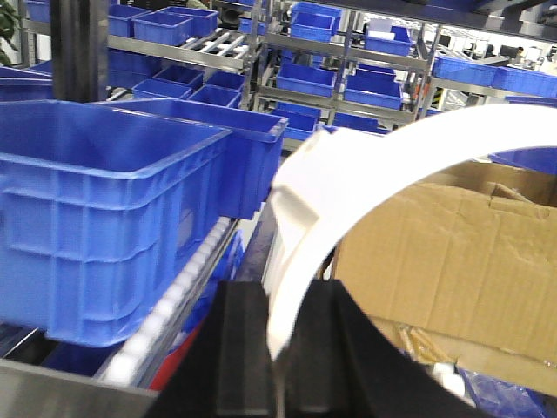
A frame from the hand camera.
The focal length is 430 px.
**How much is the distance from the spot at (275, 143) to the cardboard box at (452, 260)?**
~43.8 centimetres

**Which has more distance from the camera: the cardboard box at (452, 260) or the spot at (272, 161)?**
the spot at (272, 161)

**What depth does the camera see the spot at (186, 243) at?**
~59.5 centimetres

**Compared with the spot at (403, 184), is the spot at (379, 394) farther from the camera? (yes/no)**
no

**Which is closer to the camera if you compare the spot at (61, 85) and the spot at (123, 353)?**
the spot at (123, 353)

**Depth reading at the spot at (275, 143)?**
~80.1 centimetres

